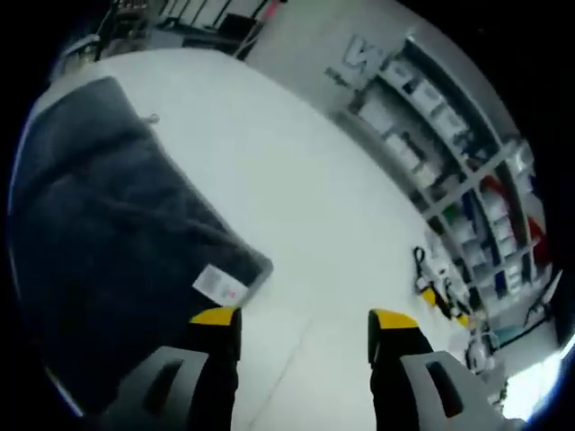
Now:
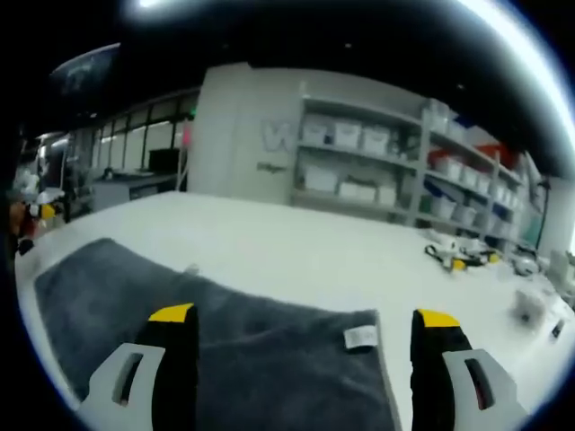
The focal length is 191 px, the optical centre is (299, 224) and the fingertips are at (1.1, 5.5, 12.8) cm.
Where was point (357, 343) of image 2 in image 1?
[205, 290]
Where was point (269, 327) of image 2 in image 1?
[148, 204]
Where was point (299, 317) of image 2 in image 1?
[182, 211]
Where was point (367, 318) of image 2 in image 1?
[249, 268]
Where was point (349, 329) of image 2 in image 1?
[213, 267]
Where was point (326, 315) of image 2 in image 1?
[209, 230]
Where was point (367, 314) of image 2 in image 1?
[255, 264]
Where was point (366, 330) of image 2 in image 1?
[228, 285]
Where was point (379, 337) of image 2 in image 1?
[242, 304]
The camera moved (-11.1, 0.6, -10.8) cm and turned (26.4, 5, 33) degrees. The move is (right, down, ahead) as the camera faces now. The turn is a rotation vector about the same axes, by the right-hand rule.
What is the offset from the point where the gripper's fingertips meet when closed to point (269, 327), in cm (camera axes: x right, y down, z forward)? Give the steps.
In image 1: (148, 204)
Lens distortion: too large to triangulate
Depth ≈ 23.7 cm
Right of the camera ≈ -4.1 cm
Down from the camera ≈ 14.4 cm
From the fingertips = (right, down, depth) − fingertips = (-4.1, 14.4, 23.7) − (1.1, 5.5, 12.8) = (-5.2, 8.9, 10.9) cm
Would closing now pinch that exact spot? no
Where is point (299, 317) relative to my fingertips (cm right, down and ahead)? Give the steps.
In image 1: (182, 211)
Lens distortion: too large to triangulate
Depth ≈ 26.3 cm
Right of the camera ≈ 0.0 cm
Down from the camera ≈ 14.0 cm
From the fingertips = (right, down, depth) − fingertips = (0.0, 14.0, 26.3) − (1.1, 5.5, 12.8) = (-1.1, 8.5, 13.5) cm
Would closing now pinch that exact spot? no
